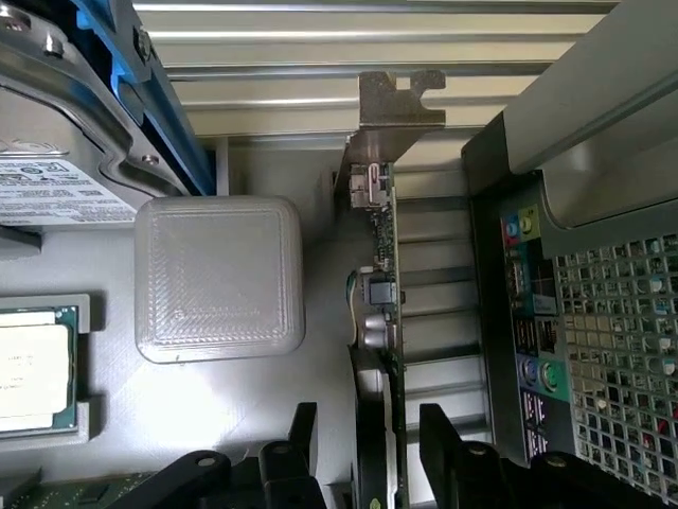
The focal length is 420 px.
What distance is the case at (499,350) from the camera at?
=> Close to 20.8 cm.
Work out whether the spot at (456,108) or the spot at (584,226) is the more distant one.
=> the spot at (456,108)
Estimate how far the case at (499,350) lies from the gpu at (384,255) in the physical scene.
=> About 10.2 cm apart.
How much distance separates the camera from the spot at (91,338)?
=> Approximately 19.3 cm.
